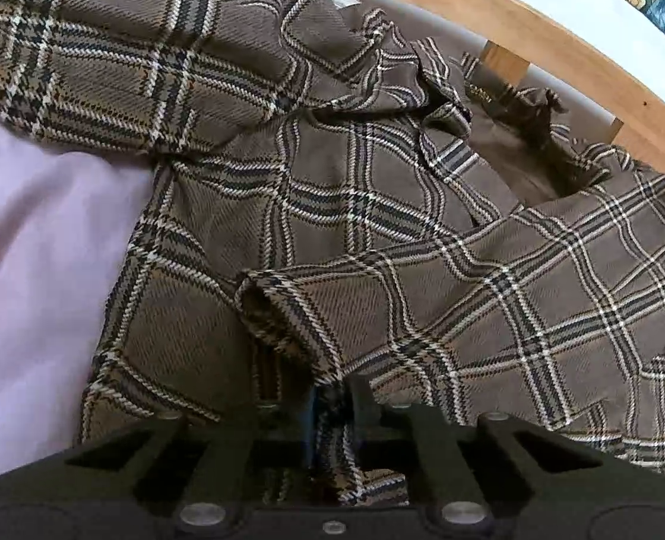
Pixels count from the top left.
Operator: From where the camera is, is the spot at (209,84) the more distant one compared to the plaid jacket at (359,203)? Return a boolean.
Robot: False
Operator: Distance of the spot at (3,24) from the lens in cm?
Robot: The distance from the camera to the spot at (3,24) is 11.8 cm.
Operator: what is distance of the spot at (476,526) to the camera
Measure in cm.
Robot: The spot at (476,526) lies at roughly 5.5 cm from the camera.
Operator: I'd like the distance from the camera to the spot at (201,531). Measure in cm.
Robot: The spot at (201,531) sits 5.4 cm from the camera.
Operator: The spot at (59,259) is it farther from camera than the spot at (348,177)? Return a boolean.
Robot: False
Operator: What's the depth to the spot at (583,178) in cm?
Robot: Relative to the camera, the spot at (583,178) sits at a depth of 35.6 cm.
